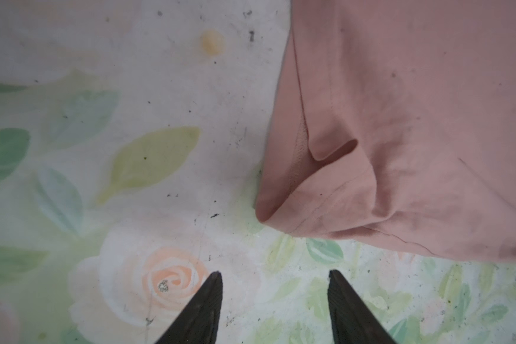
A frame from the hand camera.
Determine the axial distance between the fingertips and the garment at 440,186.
approximately 0.074 m
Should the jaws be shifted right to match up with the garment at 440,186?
yes
